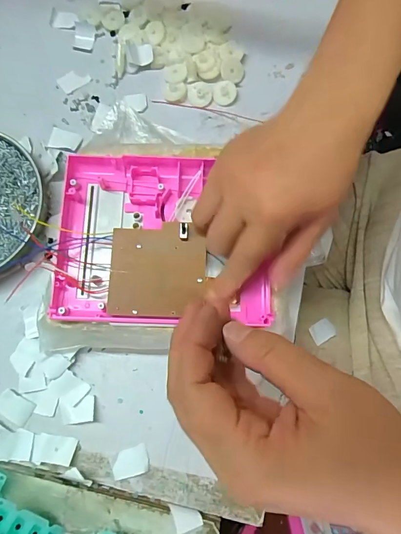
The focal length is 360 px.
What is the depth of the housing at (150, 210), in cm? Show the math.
Edges: (53, 279), (268, 279)
Actual size ~ 17.0 cm
Apparent size = 268 - 53 = 215 px
Distance from the camera = focal length * actual size / apparent size = 360 * 17.0 / 215 = 28.5 cm
